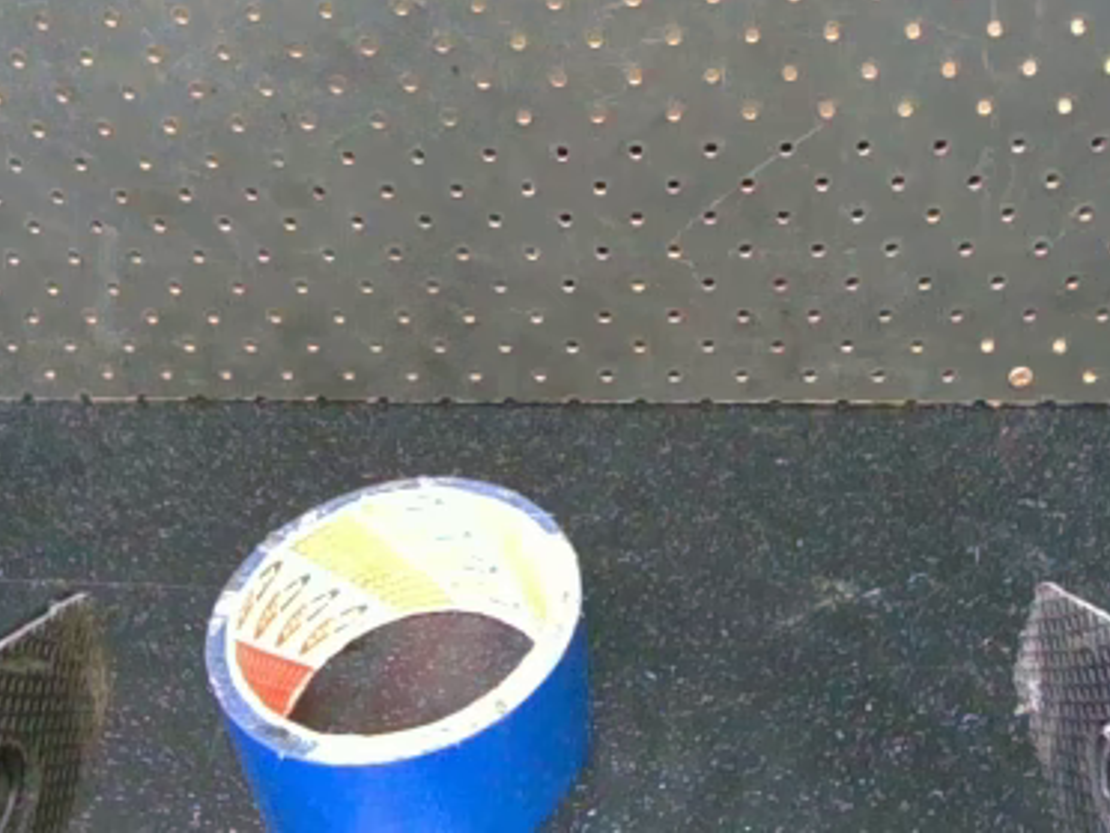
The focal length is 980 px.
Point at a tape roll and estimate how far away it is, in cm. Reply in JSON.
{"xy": [440, 604], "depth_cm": 30.0}
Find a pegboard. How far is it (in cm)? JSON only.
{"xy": [831, 76], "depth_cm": 31.8}
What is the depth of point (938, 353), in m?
0.361
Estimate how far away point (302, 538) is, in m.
0.268
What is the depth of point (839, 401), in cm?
37.5
